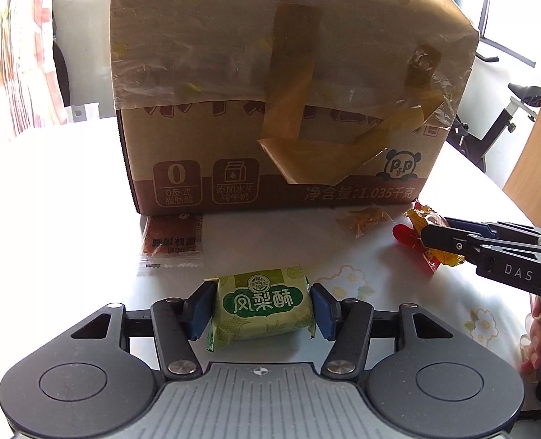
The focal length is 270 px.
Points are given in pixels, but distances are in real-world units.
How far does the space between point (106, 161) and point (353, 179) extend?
0.872ft

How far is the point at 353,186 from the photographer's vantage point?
232 millimetres

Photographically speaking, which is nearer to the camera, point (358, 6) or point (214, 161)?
point (358, 6)

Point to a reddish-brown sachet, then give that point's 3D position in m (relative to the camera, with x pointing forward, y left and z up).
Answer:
(174, 241), at (0.188, 0.071, -0.016)

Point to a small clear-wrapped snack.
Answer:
(363, 216)

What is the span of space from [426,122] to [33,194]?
15.60 inches

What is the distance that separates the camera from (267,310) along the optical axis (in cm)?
12.6

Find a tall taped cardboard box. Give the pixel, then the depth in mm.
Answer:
(284, 108), 158 mm

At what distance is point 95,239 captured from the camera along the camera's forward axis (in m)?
0.178

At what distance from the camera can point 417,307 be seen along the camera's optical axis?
3.47 inches

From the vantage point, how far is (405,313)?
0.085m

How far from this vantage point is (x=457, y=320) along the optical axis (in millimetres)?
163

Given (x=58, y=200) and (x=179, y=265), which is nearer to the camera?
(x=179, y=265)

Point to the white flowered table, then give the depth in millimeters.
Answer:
[51,215], 188 millimeters

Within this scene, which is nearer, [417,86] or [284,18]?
[284,18]

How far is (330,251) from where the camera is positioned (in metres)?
0.202

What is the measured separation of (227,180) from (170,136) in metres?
0.055

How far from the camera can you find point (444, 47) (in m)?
0.145

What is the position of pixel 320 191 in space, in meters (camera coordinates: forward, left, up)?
(0.226, -0.043, 0.024)

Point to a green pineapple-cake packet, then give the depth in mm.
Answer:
(261, 307), 126 mm

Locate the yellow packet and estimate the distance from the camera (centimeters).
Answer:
[442, 258], 18.6 centimeters

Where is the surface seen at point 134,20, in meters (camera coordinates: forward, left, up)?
(0.104, 0.074, 0.112)

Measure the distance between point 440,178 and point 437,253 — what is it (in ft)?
0.698
